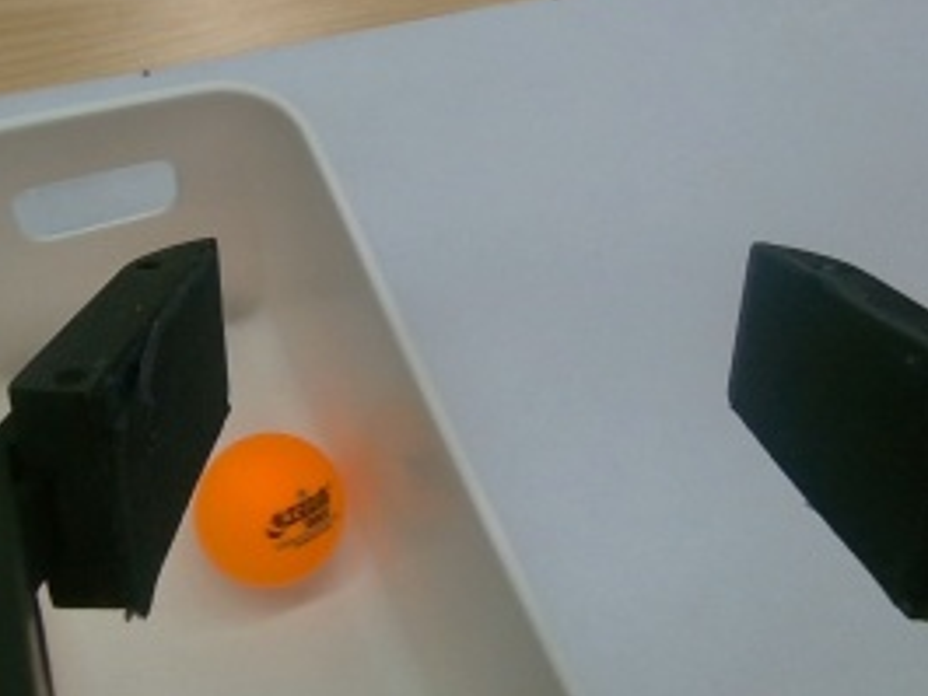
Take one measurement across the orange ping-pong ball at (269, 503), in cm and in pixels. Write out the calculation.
Real span ≈ 4.1 cm
Opposite edges: (269, 431), (269, 585)
Apparent span = 585 - 431 = 154 px
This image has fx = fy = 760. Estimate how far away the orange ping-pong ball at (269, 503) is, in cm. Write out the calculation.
Depth = focal length × real span / apparent span = 760 × 4.1 / 154 = 20.2 cm
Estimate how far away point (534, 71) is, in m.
0.349
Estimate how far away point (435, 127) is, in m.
0.323
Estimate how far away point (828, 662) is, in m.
0.238
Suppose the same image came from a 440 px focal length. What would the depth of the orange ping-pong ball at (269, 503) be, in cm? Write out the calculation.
Depth = focal length × real span / apparent span = 440 × 4.1 / 154 = 11.7 cm
